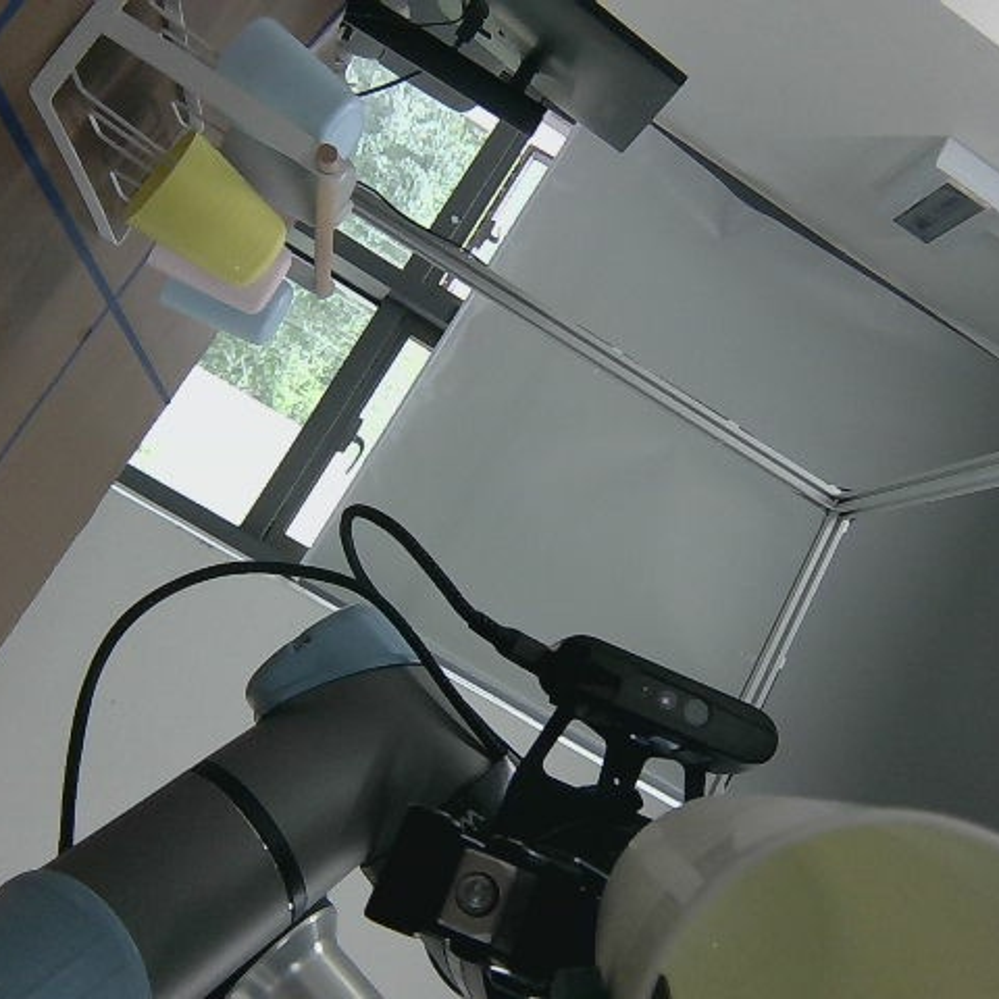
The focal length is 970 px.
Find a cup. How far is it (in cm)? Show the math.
Pixel: (196, 207)
Edge pixels: (183, 256), (242, 179)
Apparent size = √((242 - 183)² + (256 - 179)²) = 97 px
Physical size ≈ 6.3 cm
Distance = focal length × physical size / apparent size = 970 × 6.3 / 97 = 63.0 cm
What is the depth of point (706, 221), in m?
2.89
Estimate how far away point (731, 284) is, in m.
2.89
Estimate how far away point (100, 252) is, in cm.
81.6
